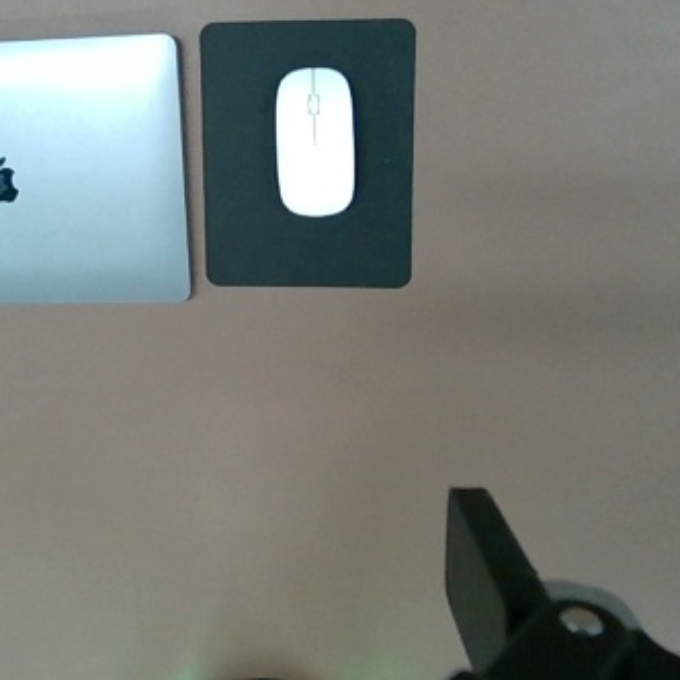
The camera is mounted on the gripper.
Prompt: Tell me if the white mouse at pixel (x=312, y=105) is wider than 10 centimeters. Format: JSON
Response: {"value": false}

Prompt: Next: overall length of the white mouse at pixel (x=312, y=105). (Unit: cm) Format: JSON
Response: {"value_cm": 11.1}

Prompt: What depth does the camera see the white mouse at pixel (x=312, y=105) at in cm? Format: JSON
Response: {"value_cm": 59.4}

